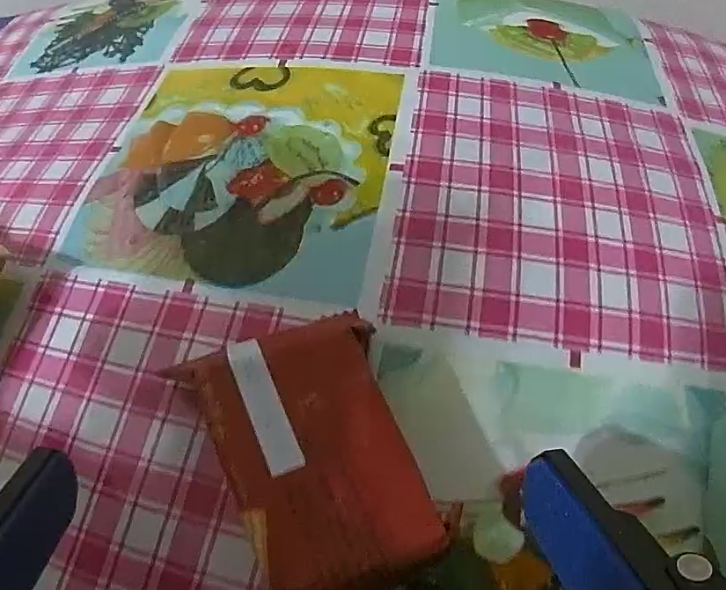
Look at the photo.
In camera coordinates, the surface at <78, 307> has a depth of 16.8 centimetres.
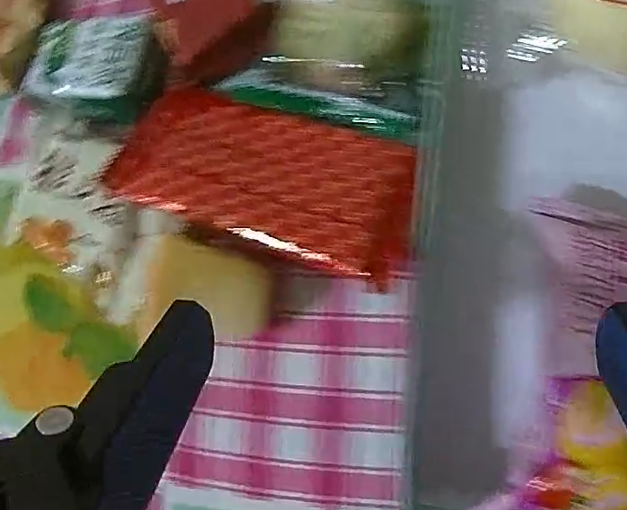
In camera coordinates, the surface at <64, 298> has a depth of 22.1 centimetres.
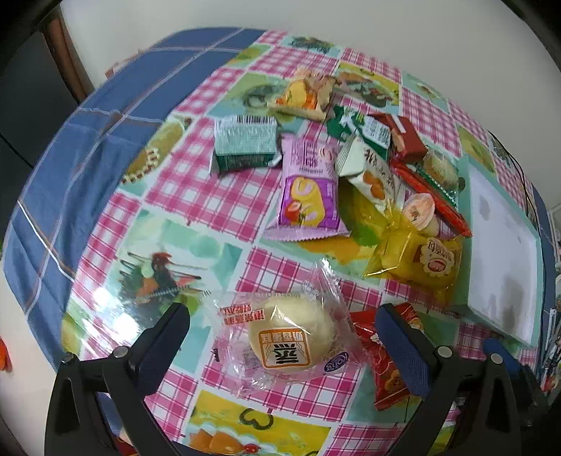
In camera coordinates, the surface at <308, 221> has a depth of 16.6 centimetres.
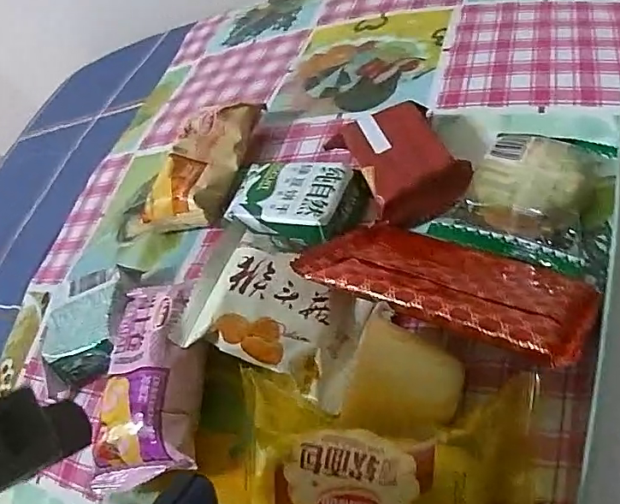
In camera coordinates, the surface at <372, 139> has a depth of 26.2 centimetres.
